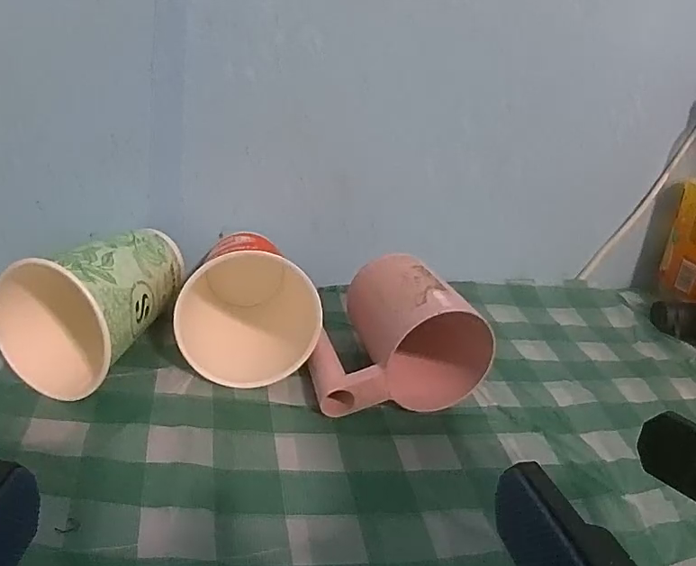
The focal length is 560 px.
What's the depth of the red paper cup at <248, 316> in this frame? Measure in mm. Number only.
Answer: 378
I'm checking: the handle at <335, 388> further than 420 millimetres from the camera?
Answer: nope
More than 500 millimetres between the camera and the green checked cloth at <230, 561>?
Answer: nope
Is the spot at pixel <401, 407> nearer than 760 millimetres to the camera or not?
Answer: yep
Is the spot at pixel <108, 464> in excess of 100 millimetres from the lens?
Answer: yep
